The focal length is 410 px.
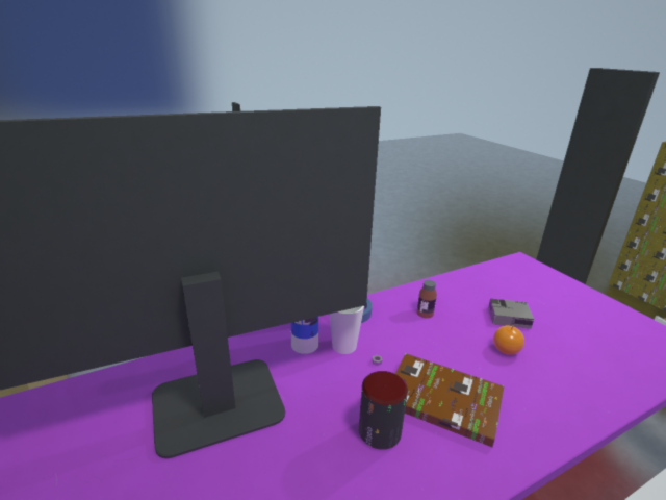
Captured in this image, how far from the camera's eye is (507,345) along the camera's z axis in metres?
0.88

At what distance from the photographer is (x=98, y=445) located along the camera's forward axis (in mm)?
682

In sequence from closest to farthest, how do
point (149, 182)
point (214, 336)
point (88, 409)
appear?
point (149, 182)
point (214, 336)
point (88, 409)

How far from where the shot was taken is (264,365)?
845 mm

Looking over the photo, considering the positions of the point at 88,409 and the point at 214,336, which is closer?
the point at 214,336

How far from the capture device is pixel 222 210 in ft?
1.99

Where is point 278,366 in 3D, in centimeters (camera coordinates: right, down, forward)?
(-11.3, 24.0, 85.7)

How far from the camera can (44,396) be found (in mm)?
771

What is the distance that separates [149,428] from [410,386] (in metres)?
0.47

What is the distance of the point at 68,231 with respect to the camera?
0.54 m

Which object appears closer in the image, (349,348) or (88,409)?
(88,409)

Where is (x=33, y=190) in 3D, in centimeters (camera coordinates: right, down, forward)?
(-36.2, -7.2, 50.1)

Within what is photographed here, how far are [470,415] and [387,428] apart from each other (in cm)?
17.2

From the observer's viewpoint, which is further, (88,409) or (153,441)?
(88,409)

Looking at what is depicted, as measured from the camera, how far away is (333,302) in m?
0.76

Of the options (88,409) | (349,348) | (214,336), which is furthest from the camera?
(349,348)

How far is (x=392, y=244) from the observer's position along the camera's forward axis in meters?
2.96

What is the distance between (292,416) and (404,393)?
218 mm

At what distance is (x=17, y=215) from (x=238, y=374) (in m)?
0.47

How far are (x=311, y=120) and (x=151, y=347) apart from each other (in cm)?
43.0

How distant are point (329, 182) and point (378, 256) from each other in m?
2.15

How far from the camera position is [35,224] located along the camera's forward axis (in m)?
0.52

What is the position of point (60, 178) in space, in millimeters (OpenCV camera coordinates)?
(-333, -87, 507)
